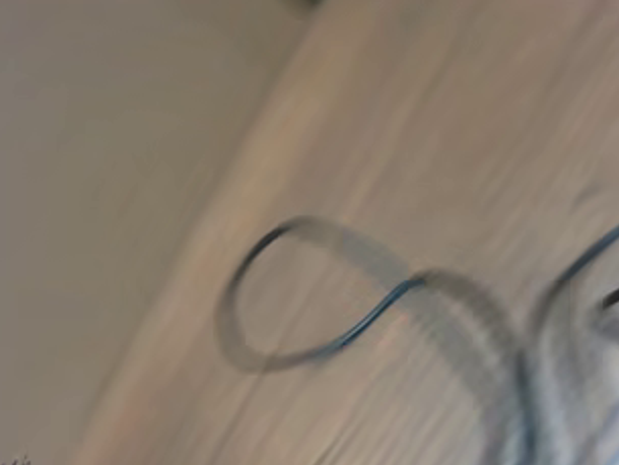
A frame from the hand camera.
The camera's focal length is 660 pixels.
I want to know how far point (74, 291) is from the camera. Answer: 56.4 centimeters
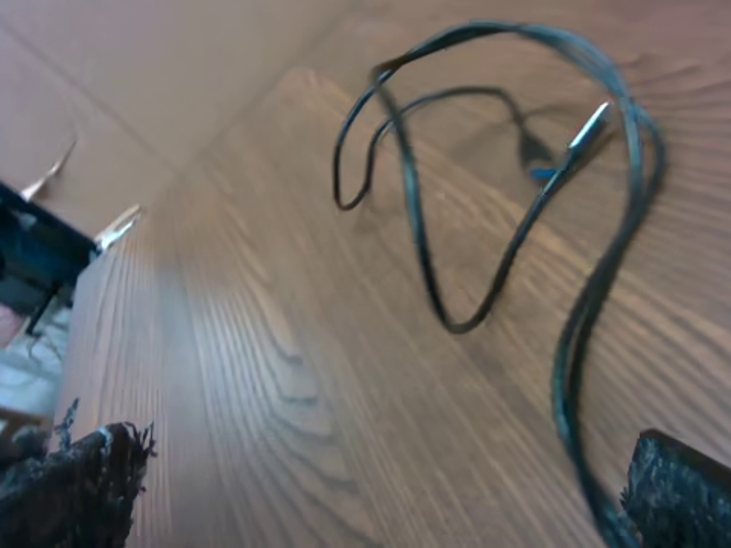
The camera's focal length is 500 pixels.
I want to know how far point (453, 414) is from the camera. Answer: 23.2 centimeters
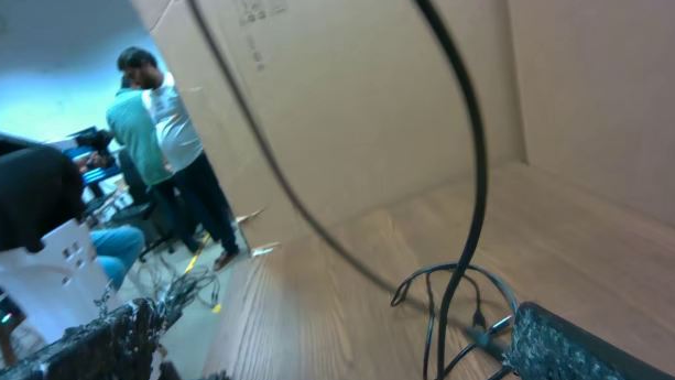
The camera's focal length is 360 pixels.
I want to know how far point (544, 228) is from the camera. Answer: 66.3 centimeters
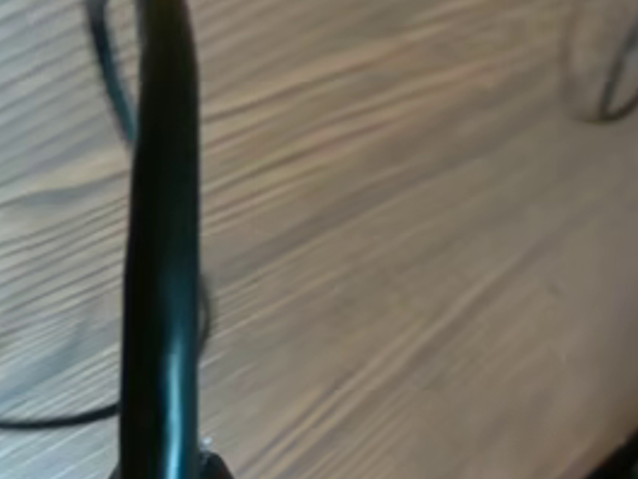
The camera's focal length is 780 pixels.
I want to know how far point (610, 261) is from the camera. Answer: 57.6 centimeters
